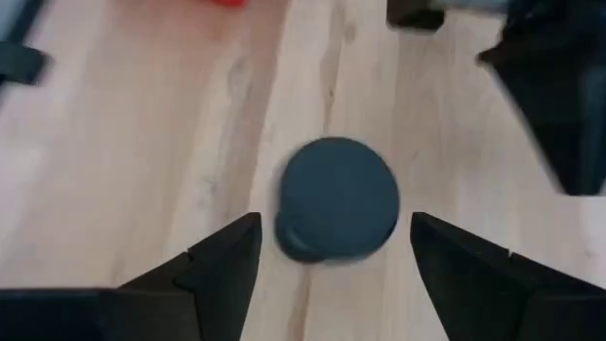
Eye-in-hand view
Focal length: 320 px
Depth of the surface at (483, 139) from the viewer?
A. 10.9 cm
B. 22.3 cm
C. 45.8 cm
B. 22.3 cm
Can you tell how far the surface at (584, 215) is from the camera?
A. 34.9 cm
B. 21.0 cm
B. 21.0 cm
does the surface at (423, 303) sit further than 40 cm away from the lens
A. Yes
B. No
B. No
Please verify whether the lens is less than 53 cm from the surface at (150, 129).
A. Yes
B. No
A. Yes
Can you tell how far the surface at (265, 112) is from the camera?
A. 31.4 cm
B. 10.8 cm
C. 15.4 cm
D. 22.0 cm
D. 22.0 cm
